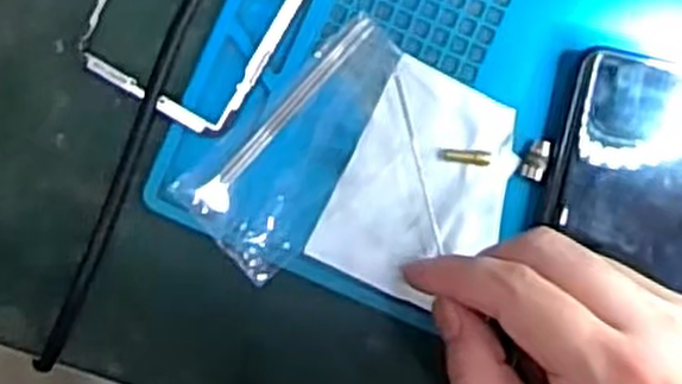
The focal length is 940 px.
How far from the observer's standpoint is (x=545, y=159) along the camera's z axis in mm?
367

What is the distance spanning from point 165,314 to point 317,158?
8.6cm

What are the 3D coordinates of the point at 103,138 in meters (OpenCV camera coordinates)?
(-0.091, -0.020, 0.356)

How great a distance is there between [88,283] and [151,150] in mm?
57

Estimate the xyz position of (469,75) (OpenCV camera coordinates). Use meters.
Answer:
(0.050, -0.046, 0.370)

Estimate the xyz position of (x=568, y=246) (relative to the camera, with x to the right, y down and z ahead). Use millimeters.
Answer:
(75, 18, 316)

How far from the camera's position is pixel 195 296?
374 mm

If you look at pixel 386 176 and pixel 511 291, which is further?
pixel 386 176

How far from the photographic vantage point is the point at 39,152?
0.36 meters

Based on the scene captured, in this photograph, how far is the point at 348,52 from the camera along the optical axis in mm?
364

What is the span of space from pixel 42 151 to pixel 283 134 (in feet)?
0.30

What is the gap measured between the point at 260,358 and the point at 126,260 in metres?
0.07

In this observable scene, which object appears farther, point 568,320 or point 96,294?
point 96,294

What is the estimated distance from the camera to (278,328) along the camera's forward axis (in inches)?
14.93

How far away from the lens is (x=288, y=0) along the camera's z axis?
0.36 meters

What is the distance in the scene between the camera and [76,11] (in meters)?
0.35

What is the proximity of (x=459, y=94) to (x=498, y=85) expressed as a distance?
0.02 metres

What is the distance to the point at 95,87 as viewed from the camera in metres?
0.35

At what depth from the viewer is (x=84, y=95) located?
0.35m

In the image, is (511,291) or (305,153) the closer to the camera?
(511,291)

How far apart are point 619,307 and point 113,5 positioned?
211 mm
